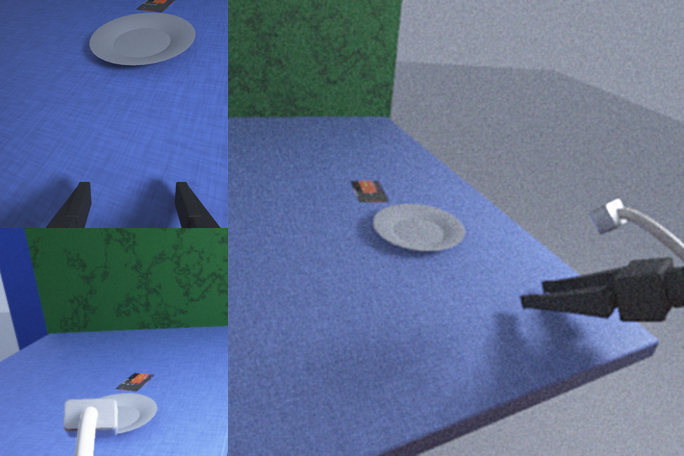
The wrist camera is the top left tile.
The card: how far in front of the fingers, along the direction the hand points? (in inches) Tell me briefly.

Around 11.8 in forward.

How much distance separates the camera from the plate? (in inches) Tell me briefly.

Approximately 11.2 in.

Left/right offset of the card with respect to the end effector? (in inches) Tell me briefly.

1.7 in right or so.

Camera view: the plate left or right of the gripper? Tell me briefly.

Right, judging by the image.

